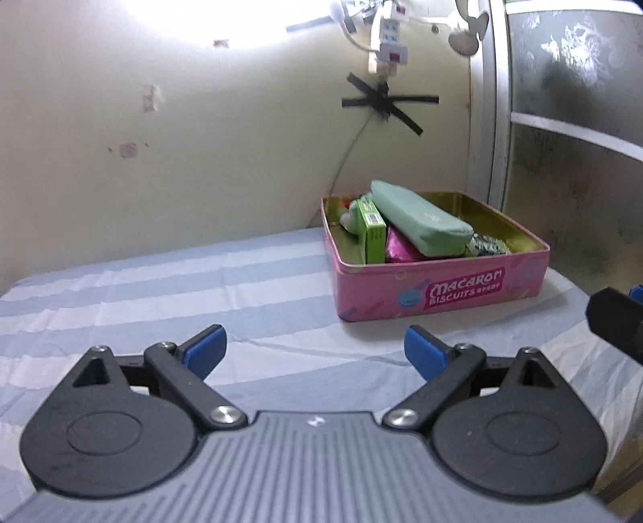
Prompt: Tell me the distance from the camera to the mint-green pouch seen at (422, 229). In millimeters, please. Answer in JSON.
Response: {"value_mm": 354}

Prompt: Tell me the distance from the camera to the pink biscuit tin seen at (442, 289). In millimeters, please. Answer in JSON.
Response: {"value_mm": 307}

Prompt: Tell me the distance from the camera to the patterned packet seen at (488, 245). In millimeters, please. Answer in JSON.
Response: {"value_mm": 385}

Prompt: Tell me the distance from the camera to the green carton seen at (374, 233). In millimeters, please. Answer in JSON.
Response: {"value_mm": 361}

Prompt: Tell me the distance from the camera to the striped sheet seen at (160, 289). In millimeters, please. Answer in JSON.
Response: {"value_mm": 397}

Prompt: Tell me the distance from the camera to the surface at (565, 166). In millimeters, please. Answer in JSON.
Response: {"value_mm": 404}

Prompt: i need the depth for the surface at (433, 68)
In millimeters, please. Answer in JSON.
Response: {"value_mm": 490}

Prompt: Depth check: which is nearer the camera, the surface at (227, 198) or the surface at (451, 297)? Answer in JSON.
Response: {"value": "surface at (451, 297)"}

